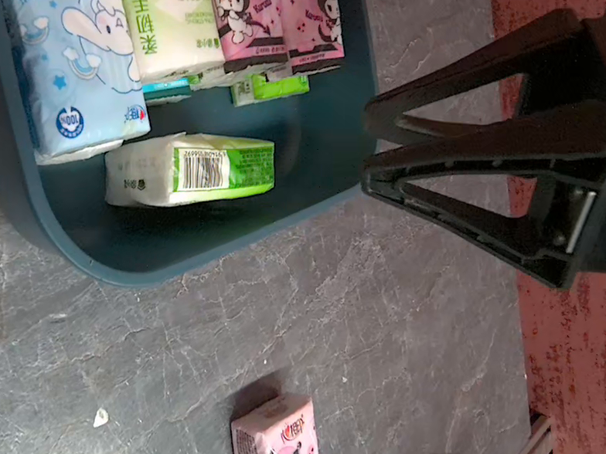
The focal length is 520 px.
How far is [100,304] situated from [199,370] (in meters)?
0.08

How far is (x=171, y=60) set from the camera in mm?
217

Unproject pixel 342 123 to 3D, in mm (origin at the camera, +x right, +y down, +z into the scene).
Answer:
(23, -66, 360)

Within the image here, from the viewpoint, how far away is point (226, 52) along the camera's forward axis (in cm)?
24.9

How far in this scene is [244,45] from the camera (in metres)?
0.25

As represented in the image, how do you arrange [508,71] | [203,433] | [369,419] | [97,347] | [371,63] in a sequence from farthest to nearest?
[369,419] > [371,63] > [203,433] > [97,347] > [508,71]

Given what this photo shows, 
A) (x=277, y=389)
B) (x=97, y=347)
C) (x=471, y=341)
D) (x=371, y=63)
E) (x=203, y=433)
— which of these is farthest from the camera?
(x=471, y=341)

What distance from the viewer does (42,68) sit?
16.7 cm

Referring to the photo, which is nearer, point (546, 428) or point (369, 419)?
point (369, 419)

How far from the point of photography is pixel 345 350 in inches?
16.94

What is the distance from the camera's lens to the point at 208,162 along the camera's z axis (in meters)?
0.24

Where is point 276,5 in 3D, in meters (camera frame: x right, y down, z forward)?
(-0.015, -0.110, 0.274)

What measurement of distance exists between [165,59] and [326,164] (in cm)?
16.0

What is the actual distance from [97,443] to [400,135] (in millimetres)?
202

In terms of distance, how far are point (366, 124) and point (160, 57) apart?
0.317 ft

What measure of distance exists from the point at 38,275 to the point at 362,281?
0.28 metres

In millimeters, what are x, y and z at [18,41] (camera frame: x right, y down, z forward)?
(-101, -62, 165)

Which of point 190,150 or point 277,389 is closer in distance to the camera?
point 190,150

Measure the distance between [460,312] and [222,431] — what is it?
0.35 m

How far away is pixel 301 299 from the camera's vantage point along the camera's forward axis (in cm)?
38.9

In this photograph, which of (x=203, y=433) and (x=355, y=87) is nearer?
(x=203, y=433)

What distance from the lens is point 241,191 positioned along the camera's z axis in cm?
26.2

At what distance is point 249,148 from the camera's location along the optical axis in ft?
0.86
